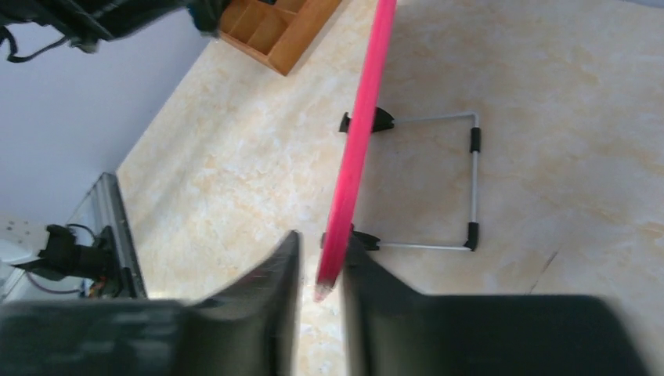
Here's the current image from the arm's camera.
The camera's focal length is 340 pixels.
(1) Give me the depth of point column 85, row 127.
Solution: 81.1 cm
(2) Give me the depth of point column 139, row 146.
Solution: 83.2 cm
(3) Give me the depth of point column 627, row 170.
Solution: 27.7 cm
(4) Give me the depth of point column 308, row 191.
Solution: 46.6 cm
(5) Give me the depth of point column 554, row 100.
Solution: 32.7 cm
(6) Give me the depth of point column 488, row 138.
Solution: 35.1 cm
